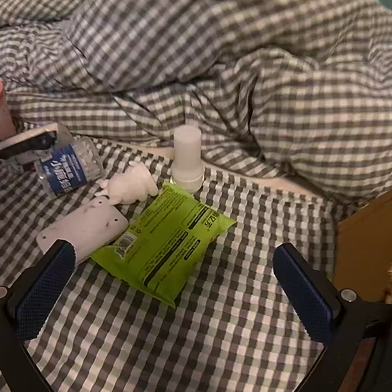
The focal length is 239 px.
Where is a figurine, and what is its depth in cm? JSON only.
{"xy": [133, 185], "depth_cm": 29.7}
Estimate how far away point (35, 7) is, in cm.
33.7
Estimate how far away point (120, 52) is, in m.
0.28
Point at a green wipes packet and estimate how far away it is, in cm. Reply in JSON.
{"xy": [163, 238], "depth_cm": 24.5}
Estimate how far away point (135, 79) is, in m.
0.32
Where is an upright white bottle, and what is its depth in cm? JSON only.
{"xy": [186, 158], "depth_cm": 28.5}
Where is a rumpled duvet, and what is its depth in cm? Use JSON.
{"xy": [214, 50], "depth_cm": 26.7}
